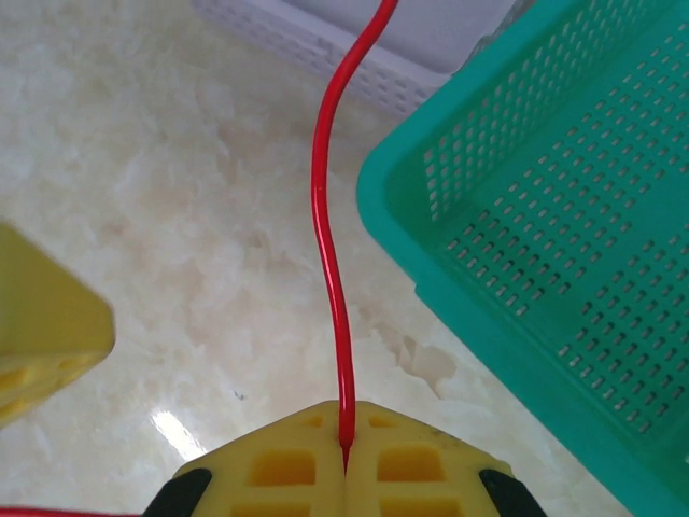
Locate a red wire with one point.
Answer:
(321, 215)

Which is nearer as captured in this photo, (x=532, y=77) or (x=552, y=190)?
(x=532, y=77)

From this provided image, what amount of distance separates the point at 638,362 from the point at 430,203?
0.553 feet

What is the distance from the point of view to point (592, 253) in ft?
0.925

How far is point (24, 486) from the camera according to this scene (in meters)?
0.289

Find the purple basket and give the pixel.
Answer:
[390,80]

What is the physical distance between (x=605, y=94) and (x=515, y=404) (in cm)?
23.1

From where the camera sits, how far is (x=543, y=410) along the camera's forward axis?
172 millimetres

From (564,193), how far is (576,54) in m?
0.088

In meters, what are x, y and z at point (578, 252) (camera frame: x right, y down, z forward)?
(0.157, -0.007, 0.283)

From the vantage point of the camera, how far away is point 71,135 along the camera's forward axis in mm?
350

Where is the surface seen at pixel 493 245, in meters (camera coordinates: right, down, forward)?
(0.103, -0.012, 0.292)

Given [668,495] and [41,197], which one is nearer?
[668,495]

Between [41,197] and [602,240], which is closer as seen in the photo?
[602,240]

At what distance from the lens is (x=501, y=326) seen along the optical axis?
183 millimetres

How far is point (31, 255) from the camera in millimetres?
96

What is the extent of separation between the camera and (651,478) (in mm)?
162

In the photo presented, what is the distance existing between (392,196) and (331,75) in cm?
15.7

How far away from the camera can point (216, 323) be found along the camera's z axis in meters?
0.301
